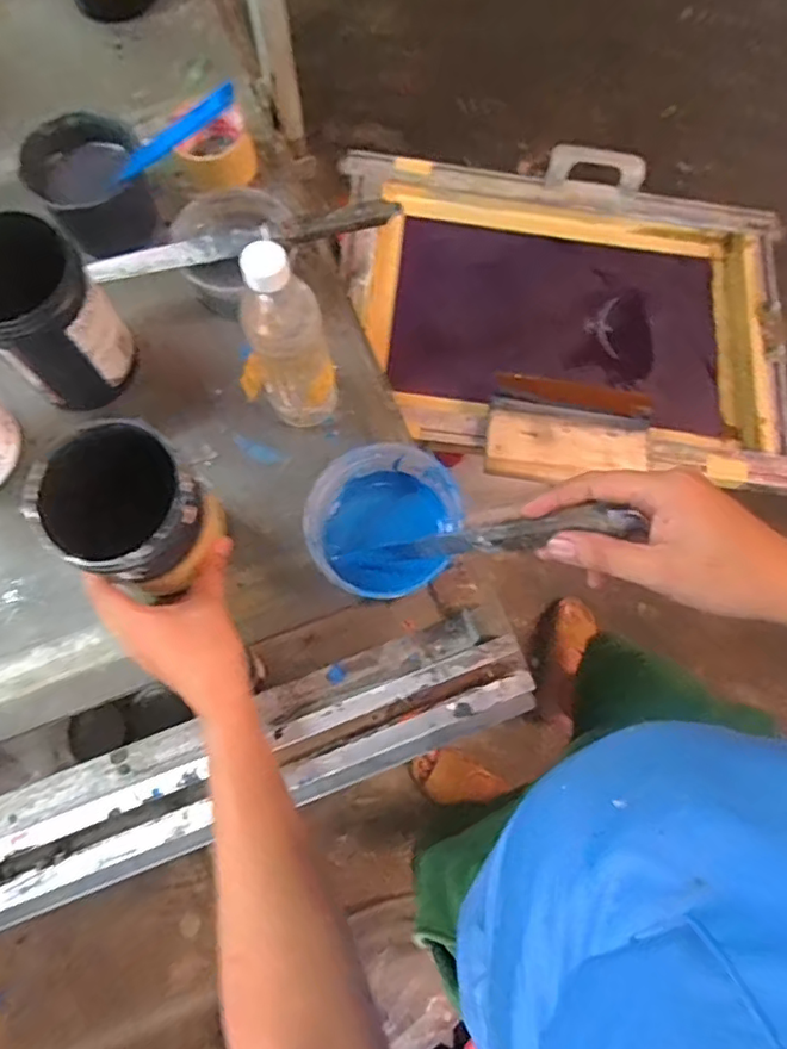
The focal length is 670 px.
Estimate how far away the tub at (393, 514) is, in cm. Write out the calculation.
Edges: (301, 522), (463, 521)
True size ≈ 14.0 cm
Size in the image = sqrt((463 - 301)^2 + (522 - 521)^2) = 162 px
Distance from the camera = focal length * true size / size in the image = 670 * 14.0 / 162 = 57.9 cm
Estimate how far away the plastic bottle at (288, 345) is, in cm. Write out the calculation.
Edges: (259, 242), (312, 427)
True size ≈ 16.1 cm
Size in the image = sqrt((312 - 259)^2 + (427 - 242)^2) = 192 px
Distance from the camera = focal length * true size / size in the image = 670 * 16.1 / 192 = 56.2 cm
